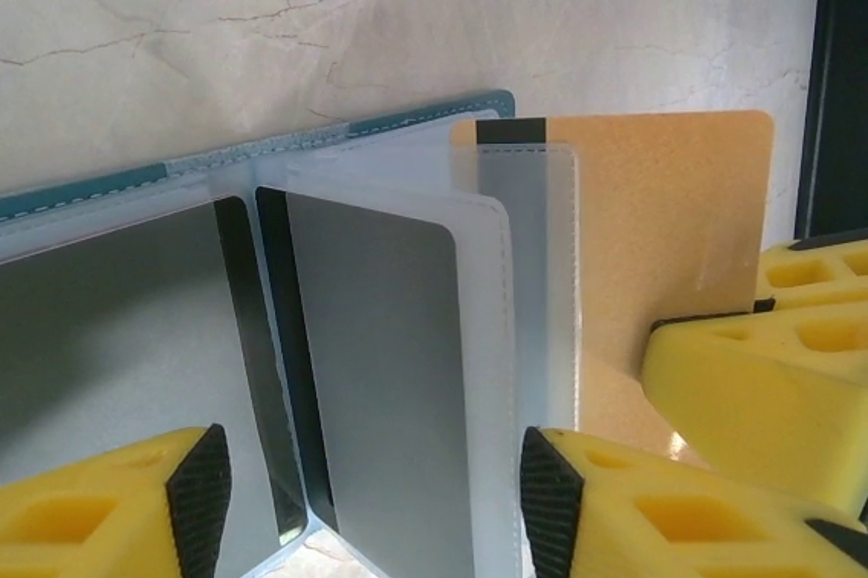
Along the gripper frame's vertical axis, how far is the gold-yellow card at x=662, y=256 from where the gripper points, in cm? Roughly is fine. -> Up by 2 cm.
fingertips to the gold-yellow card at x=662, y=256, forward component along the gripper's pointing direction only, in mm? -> Approximately 25 mm.
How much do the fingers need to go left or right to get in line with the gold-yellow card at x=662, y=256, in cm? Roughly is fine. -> Right by 5 cm.
